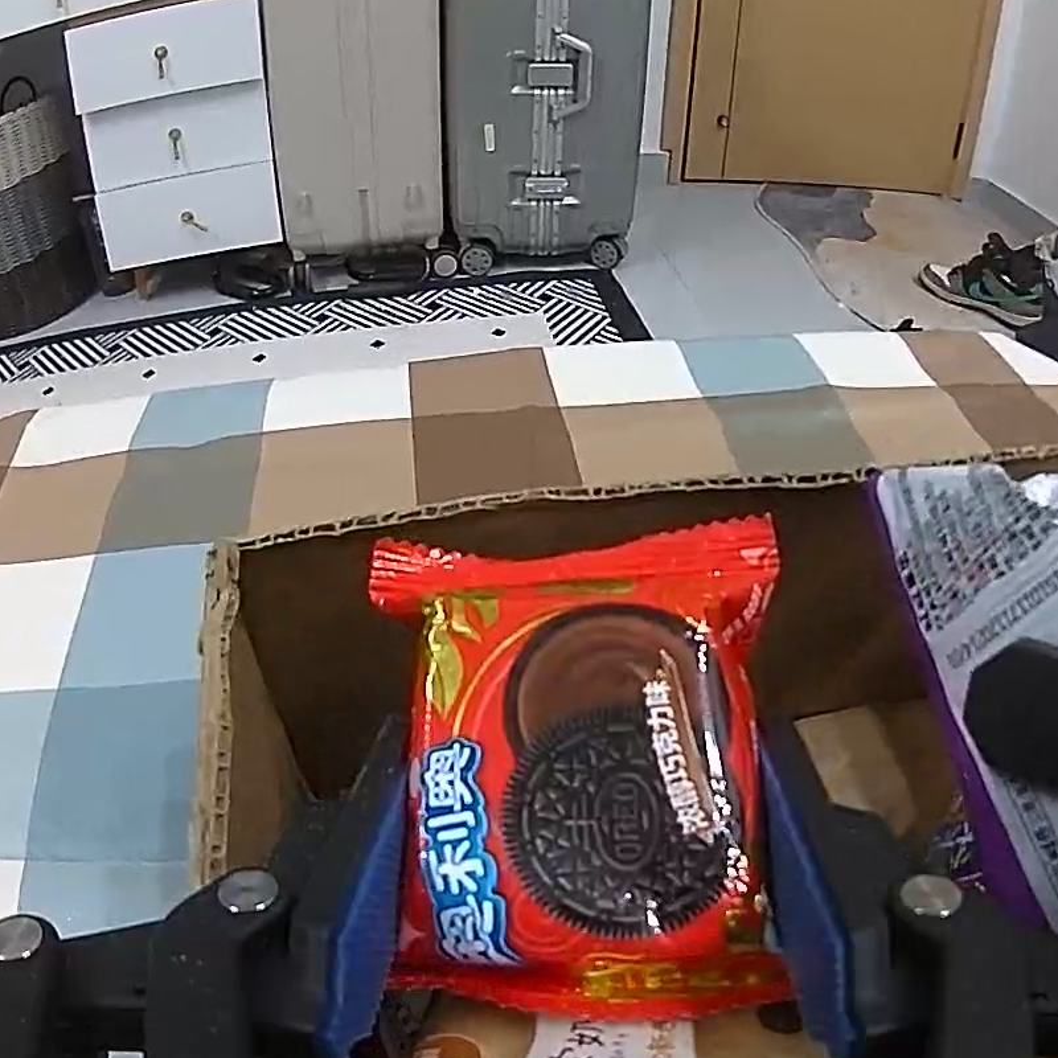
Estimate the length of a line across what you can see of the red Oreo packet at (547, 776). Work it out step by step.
Real size ~ 4.5 cm
Endpoints: (410, 784), (757, 765)
Size in the image = sqrt((757 - 410)**2 + (784 - 765)**2) = 348 px
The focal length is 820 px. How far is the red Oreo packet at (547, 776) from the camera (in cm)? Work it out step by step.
Depth = focal length * real size / size in the image = 820 * 4.5 / 348 = 10.6 cm
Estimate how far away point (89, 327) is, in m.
1.561
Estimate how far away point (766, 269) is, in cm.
191.9
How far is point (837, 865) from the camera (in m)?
0.079
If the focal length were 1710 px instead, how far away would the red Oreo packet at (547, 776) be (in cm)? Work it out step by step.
Depth = focal length * real size / size in the image = 1710 * 4.5 / 348 = 22.1 cm
